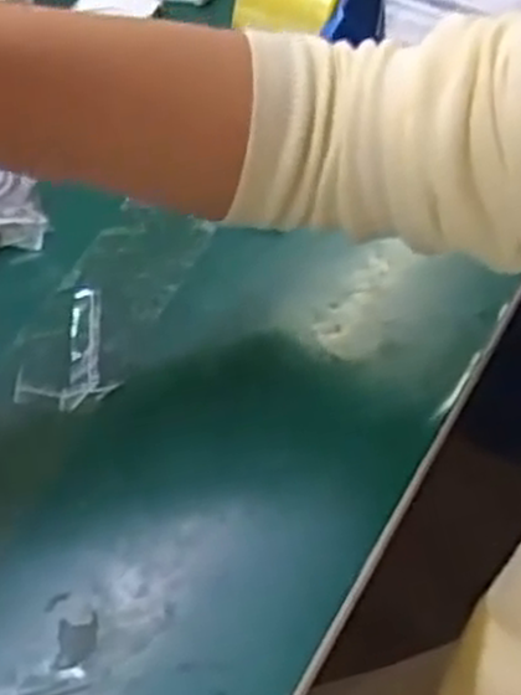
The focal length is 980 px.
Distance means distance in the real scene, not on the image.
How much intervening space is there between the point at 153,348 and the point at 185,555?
0.368 ft

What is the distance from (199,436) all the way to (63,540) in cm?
7.5

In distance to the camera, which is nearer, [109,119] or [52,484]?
[109,119]

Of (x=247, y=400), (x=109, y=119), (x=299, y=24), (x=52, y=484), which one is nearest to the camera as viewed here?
(x=109, y=119)

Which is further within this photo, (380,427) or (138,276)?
(138,276)

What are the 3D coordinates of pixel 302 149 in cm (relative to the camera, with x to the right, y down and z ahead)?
(1.6, -7.8, 37.9)

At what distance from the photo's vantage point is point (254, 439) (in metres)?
0.433

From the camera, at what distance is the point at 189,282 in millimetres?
492

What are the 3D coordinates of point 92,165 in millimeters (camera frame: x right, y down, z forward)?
(-63, -68, 363)

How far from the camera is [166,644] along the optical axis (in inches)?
14.33

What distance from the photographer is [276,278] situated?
50.0 cm

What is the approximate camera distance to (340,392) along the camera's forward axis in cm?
45.6

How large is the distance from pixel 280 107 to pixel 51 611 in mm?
208

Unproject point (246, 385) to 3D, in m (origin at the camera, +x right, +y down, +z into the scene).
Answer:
(-0.007, 0.017, 0.457)

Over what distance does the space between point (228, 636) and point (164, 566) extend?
3.8cm

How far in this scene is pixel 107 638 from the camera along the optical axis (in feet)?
1.199

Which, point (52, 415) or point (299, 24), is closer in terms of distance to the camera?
point (52, 415)

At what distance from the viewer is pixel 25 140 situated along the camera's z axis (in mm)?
345

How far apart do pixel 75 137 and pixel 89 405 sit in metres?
0.132

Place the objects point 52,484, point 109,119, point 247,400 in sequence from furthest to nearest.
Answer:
point 247,400, point 52,484, point 109,119

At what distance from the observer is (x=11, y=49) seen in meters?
0.328

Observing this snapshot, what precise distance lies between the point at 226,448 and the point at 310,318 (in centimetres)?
9.0

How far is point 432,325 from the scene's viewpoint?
0.480 meters
